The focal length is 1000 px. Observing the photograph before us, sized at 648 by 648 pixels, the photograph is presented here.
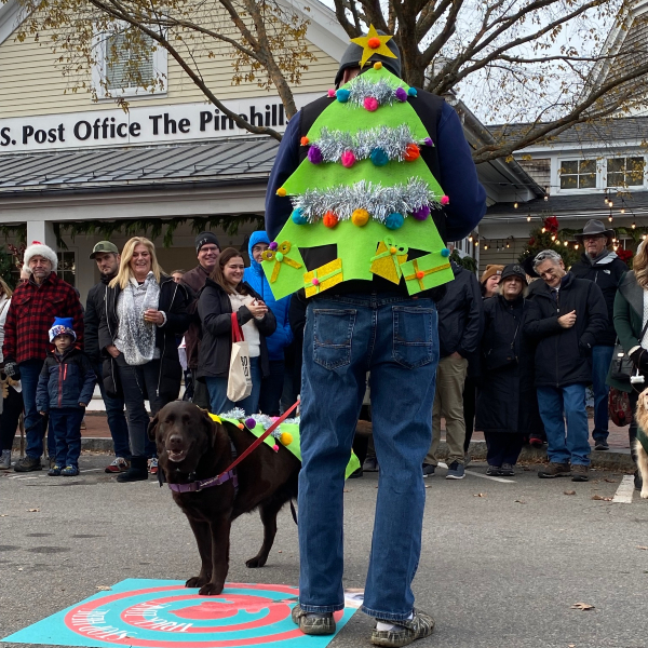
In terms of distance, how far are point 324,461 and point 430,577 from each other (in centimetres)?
138

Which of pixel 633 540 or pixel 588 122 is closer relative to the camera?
pixel 633 540

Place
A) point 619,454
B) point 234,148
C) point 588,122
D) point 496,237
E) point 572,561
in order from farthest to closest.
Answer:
point 496,237 → point 234,148 → point 588,122 → point 619,454 → point 572,561

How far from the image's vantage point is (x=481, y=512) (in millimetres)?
7109

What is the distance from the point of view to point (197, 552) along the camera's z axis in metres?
5.59

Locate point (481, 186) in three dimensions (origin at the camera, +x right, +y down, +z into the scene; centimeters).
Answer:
(62, -55, 398)

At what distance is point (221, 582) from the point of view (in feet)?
15.1

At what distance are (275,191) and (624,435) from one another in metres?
9.87

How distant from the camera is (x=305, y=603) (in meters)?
3.89

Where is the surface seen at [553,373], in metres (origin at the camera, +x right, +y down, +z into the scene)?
(2.10, 0.45, 9.17)

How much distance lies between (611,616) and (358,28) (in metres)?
12.0

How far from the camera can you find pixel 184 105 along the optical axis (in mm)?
19516

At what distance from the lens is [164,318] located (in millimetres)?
8844

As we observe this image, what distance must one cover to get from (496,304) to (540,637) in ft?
19.9

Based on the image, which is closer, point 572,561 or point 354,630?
point 354,630

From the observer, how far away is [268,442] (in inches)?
204

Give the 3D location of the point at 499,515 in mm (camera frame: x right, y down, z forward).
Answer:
(1220, 1333, 6969)

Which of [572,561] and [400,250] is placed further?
[572,561]

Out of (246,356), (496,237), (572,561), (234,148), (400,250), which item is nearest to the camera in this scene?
(400,250)

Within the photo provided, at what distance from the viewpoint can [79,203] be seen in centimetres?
1744

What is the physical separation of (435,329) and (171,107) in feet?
54.8

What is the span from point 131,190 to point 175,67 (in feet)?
13.4

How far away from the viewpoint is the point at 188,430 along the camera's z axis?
462 centimetres
